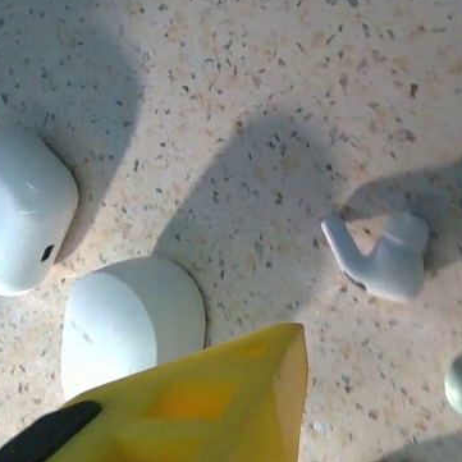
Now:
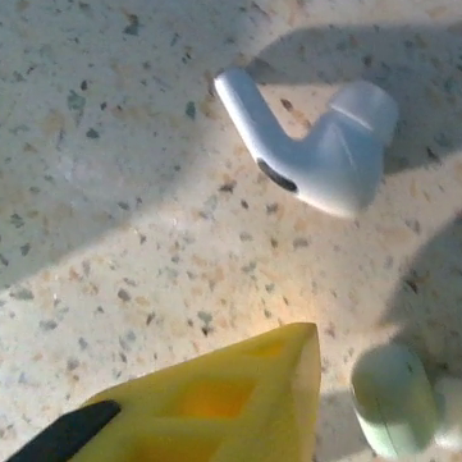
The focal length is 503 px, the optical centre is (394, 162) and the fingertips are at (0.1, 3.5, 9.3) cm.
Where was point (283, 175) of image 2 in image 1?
[357, 280]
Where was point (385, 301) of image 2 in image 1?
[458, 362]
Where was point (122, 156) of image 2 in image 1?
[284, 276]
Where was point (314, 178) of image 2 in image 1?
[374, 280]
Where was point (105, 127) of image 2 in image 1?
[274, 259]
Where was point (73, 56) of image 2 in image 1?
[254, 221]
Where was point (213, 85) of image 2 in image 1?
[324, 225]
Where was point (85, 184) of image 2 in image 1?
[269, 296]
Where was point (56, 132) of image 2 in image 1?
[251, 265]
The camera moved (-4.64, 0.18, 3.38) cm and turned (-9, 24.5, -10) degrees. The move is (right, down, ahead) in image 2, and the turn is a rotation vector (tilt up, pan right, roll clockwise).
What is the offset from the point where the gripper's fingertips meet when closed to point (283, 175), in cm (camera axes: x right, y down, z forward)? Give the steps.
In image 1: (357, 280)
Lens distortion: small
Corrected for the turn = (357, 280) rotated by (9, -24.5, 10) degrees = (107, 179)
Parallax in x = 107 − 283 = -176 px
Pixels from centre = 107 − 394 = -287 px
Depth = (focal length × move right − pixels from centre × move ahead) ÷ parallax = (503 × (-4.64) − (-287) × 3.38) ÷ (-176) = (-2333.92 − (-970.06)) ÷ (-176) = -1363.86 ÷ (-176) = 7.7 cm
Right of the camera = (x − centre x) × depth ÷ focal length = (283 − 394) × 7.7 ÷ 503 = -1.7 cm
Down from the camera = (y − centre y) × depth ÷ focal length = (175 − 162) × 7.7 ÷ 503 = 0.2 cm
Offset = (right, down, depth) − fingertips = (-1.7, 0.2, 7.7) − (0.1, 3.5, 9.3) = (-1.8, -3.3, -1.6) cm
Would closing now pinch that exact spot? no
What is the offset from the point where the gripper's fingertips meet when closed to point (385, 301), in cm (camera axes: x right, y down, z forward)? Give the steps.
In image 1: (458, 362)
Lens distortion: small
Corrected for the turn = (458, 362) rotated by (9, -24.5, 10) degrees = (211, 271)
Parallax in x = 211 − 385 = -174 px
Pixels from centre = 211 − 394 = -183 px
Depth = (focal length × move right − pixels from centre × move ahead) ÷ parallax = (503 × (-4.64) − (-183) × 3.38) ÷ (-174) = (-2333.92 − (-618.54)) ÷ (-174) = -1715.38 ÷ (-174) = 9.9 cm
Right of the camera = (x − centre x) × depth ÷ focal length = (385 − 394) × 9.9 ÷ 503 = -0.2 cm
Down from the camera = (y − centre y) × depth ÷ focal length = (301 − 162) × 9.9 ÷ 503 = 2.7 cm
Offset = (right, down, depth) − fingertips = (-0.2, 2.7, 9.9) − (0.1, 3.5, 9.3) = (-0.3, -0.8, 0.6) cm
Would closing now pinch that exact spot? maybe
